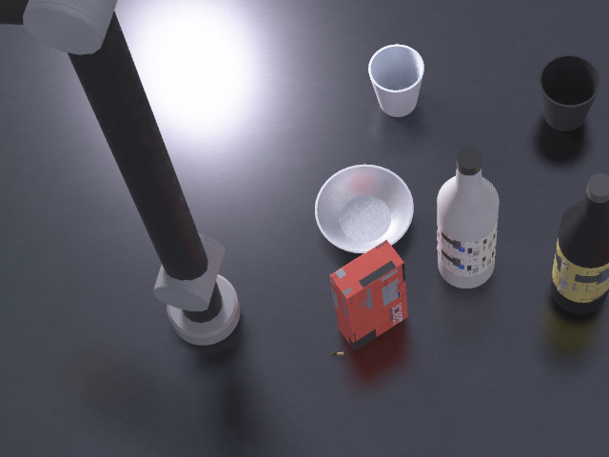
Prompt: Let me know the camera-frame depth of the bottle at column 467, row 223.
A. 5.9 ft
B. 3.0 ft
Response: A. 5.9 ft

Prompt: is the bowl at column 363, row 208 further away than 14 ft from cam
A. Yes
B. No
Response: B. No

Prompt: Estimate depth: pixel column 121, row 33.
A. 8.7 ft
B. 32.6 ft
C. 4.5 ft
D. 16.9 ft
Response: C. 4.5 ft

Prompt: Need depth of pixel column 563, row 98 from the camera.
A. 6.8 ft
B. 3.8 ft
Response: A. 6.8 ft

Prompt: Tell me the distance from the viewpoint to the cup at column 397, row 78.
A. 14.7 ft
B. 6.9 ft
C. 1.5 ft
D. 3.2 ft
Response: B. 6.9 ft

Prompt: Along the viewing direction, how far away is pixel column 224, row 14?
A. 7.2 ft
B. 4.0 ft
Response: A. 7.2 ft

